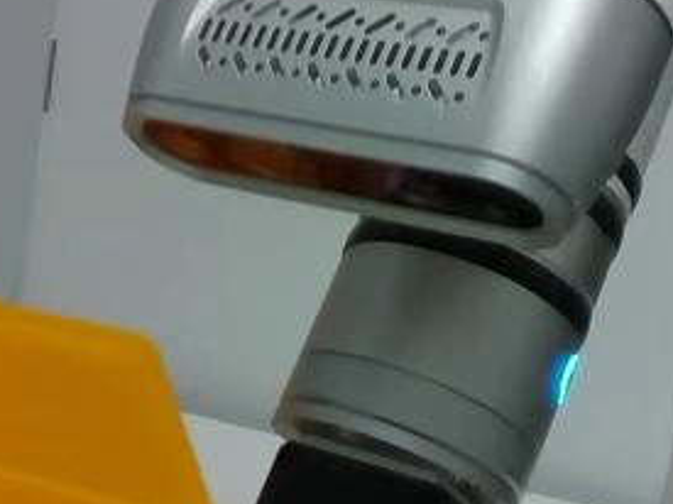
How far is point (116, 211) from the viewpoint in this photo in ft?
2.943

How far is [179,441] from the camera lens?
0.523 m

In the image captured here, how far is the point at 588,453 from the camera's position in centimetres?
83.5

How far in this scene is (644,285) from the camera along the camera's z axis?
0.819 meters

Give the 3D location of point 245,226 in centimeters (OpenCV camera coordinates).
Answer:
(-5.3, -1.5, 87.7)

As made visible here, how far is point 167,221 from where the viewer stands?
35.03 inches

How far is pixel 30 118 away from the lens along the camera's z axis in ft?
2.913

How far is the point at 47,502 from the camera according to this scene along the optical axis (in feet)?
1.743

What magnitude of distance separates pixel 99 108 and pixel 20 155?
0.054 metres

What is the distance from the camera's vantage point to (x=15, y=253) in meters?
0.905

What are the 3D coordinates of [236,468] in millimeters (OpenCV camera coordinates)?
(-53, 116, 790)

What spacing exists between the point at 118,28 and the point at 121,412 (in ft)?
1.346

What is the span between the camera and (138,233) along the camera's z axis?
0.895m

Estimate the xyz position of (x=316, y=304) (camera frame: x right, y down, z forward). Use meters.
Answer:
(-0.011, 0.031, 0.872)
